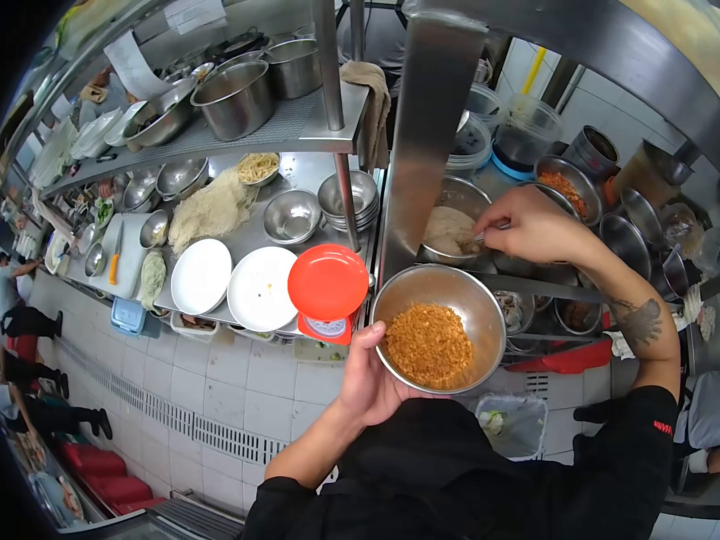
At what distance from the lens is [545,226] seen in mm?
214

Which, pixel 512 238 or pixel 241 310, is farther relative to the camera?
pixel 241 310

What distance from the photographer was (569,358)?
2.863 feet

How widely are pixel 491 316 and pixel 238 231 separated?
2.593 ft

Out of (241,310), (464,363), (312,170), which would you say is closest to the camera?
(464,363)

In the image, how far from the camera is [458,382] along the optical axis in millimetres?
300

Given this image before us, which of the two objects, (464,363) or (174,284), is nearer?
(464,363)

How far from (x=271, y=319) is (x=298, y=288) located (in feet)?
0.603

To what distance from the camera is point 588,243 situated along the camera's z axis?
0.646 ft

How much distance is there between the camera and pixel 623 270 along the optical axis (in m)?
0.188

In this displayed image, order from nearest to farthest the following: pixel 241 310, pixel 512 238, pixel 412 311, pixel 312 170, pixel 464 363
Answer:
pixel 512 238 → pixel 464 363 → pixel 412 311 → pixel 241 310 → pixel 312 170

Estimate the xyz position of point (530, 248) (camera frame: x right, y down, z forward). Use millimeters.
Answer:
(160, -22, 227)

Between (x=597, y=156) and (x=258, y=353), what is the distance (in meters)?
1.671

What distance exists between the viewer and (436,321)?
1.040 ft

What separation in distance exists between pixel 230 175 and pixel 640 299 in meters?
1.018

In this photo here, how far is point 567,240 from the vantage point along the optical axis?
20.5 cm

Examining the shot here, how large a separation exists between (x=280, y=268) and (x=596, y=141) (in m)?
0.835

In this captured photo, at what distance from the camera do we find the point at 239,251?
800 mm

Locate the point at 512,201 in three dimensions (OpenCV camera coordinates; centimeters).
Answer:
(14.7, -6.9, 23.7)

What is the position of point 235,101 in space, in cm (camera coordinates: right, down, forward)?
(-21.1, -26.8, 35.7)

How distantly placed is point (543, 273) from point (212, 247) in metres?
0.814

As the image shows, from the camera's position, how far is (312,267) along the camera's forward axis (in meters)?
0.554
